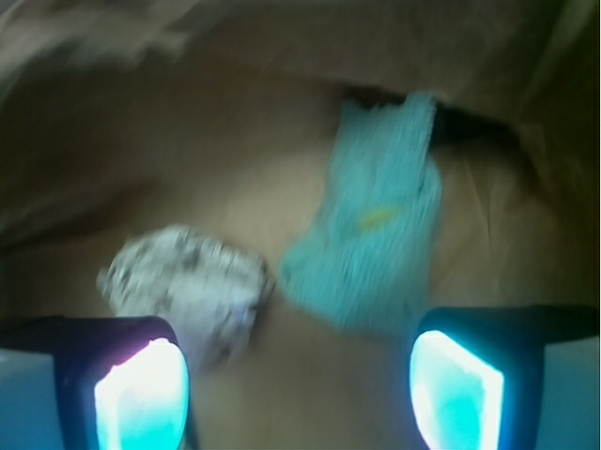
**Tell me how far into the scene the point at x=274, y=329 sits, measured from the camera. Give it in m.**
0.142 m

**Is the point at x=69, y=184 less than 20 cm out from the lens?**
Yes

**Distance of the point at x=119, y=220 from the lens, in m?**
0.147 m

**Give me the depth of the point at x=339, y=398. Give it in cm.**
13.7 cm

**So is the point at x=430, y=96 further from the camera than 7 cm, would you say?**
Yes

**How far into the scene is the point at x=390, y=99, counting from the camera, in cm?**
11.1 cm

